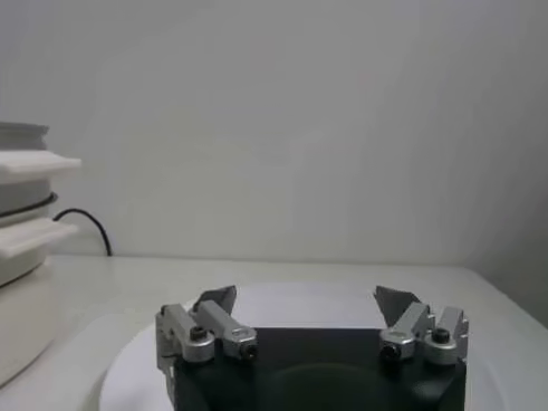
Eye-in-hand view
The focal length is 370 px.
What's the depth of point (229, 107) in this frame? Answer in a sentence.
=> Relative to the camera, point (229, 107) sits at a depth of 59.9 centimeters.
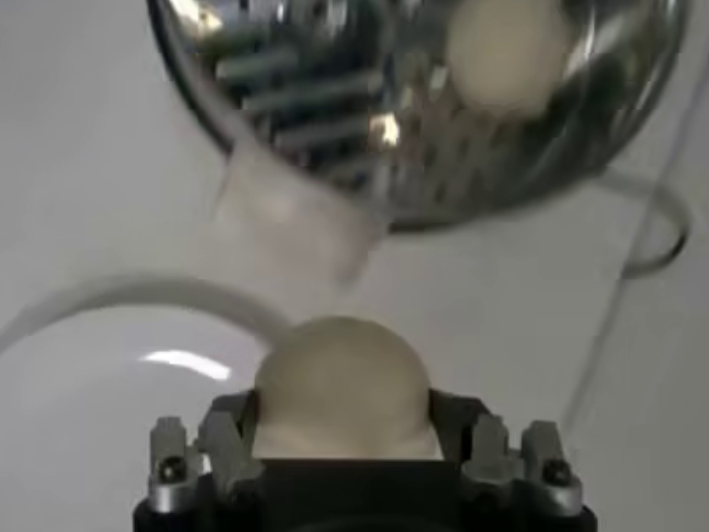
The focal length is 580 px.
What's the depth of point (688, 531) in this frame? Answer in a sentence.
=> Relative to the camera, point (688, 531) sits at a depth of 59.4 centimeters.
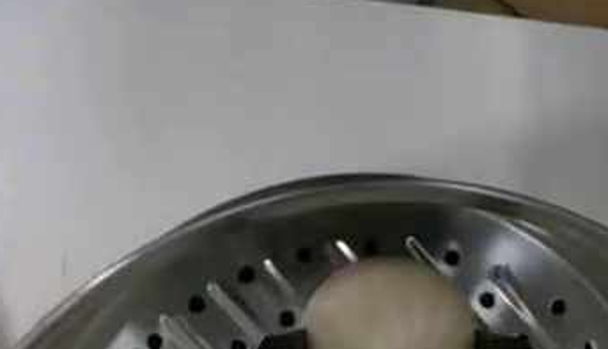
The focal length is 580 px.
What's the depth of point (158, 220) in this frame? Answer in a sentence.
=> Relative to the camera, point (158, 220) sits at a depth of 38.3 centimeters.
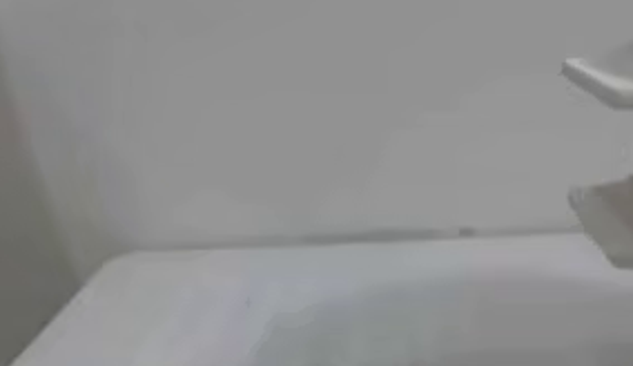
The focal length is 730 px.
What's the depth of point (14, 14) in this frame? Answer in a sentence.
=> Relative to the camera, point (14, 14) sits at a depth of 64.8 centimeters.
